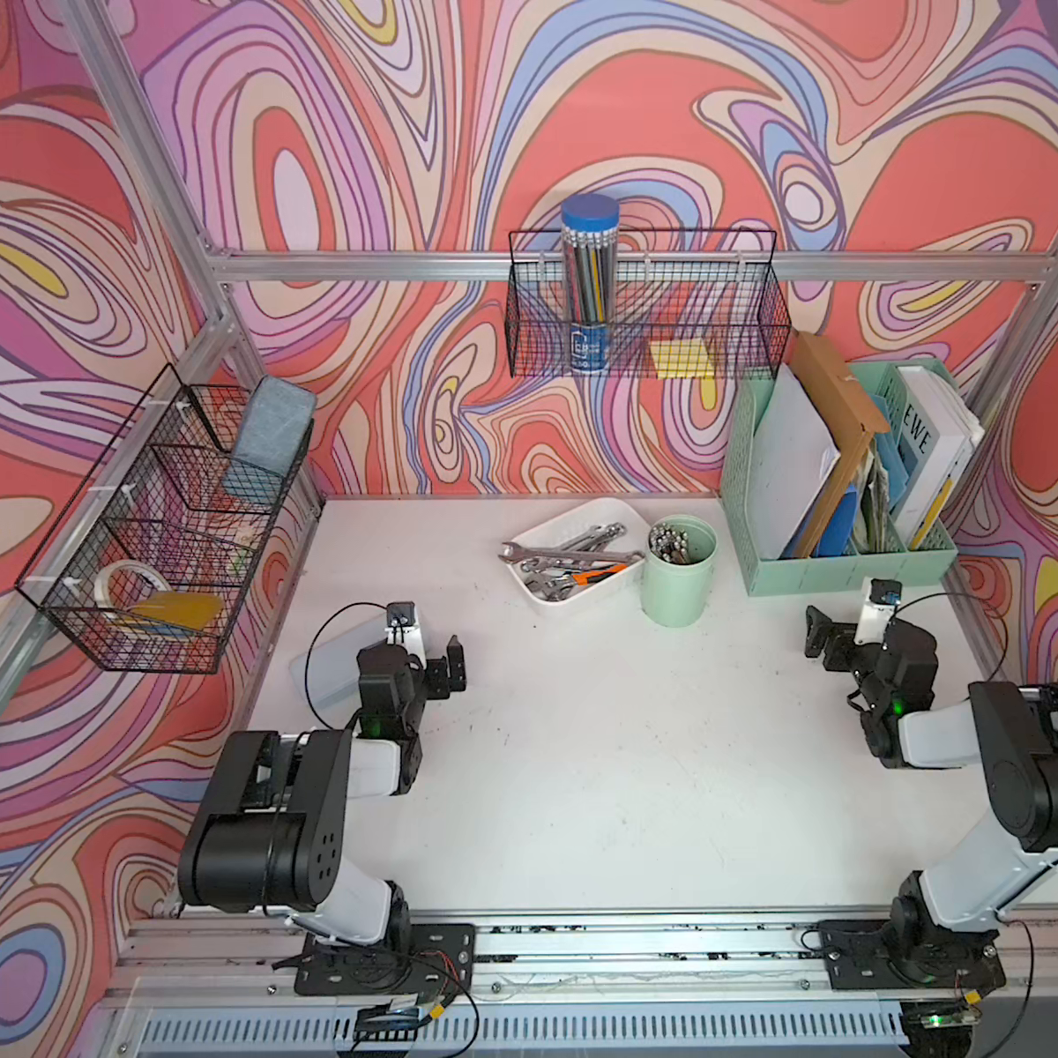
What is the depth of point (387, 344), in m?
1.027
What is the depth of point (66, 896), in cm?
68.3
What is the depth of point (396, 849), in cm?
83.2
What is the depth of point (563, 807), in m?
0.856
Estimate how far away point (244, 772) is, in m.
0.488
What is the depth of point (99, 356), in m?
0.730
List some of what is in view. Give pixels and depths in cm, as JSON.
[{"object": "clear tape roll", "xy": [100, 597], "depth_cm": 66.7}, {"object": "brown cardboard folder", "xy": [854, 423], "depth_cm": 84.6}, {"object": "grey sponge block", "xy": [275, 426], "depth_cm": 82.5}, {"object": "white paper folder", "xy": [795, 452], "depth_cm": 97.1}, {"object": "yellow pad in basket", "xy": [190, 609], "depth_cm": 68.5}, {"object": "blue lid pencil tube", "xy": [587, 302], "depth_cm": 79.3}]
